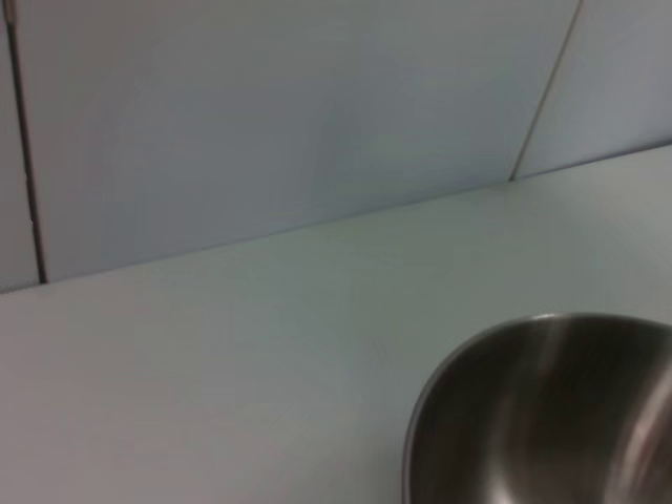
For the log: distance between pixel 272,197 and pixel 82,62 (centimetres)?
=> I get 16 cm.
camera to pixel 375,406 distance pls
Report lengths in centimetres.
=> It's 35 cm away.
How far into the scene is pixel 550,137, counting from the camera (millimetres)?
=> About 572 mm from the camera.
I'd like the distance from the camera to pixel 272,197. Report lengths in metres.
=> Close to 0.44 m.
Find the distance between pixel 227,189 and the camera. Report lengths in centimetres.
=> The depth is 42 cm.
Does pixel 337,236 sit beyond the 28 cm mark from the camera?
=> yes
